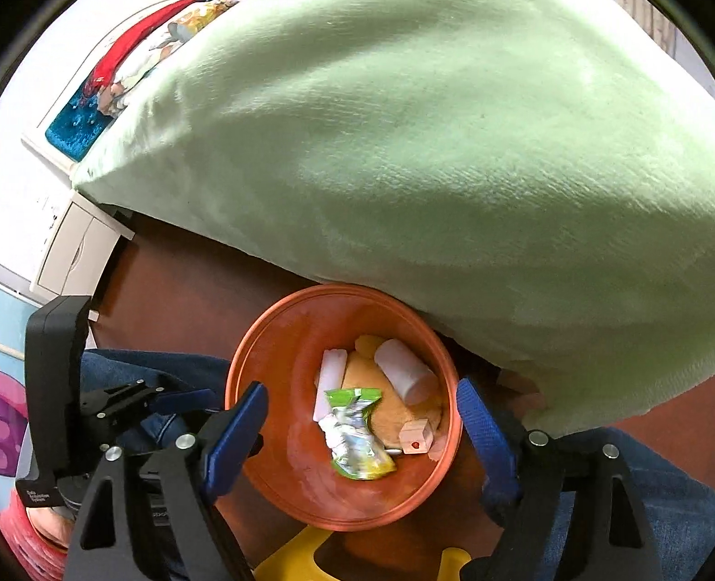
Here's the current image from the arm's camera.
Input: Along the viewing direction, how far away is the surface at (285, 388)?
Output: 35.9 cm.
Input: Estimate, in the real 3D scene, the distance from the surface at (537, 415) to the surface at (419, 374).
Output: 15.1 cm.
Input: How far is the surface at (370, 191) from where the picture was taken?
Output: 10.6 cm.
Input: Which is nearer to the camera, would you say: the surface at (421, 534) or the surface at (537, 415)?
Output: The surface at (537, 415).
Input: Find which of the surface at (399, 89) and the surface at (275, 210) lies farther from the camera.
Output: The surface at (275, 210).
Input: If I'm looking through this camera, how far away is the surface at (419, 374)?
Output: 32.2 cm.
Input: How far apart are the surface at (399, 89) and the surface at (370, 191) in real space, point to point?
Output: 4.3 cm.
